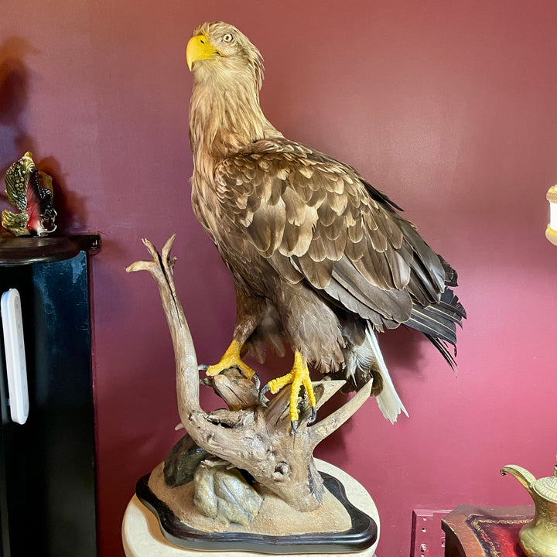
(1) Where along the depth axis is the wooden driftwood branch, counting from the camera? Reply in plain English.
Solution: That's 1.54 m.
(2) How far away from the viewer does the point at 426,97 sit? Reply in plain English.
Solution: The camera is 1.78 m from the point at 426,97.
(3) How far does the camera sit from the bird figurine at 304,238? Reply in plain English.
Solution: Somewhere near 1.46 m.
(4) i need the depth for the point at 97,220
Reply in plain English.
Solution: Somewhere near 1.82 m.
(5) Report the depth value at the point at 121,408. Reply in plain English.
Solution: About 1.92 m.
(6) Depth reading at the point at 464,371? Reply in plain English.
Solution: Approximately 1.89 m.
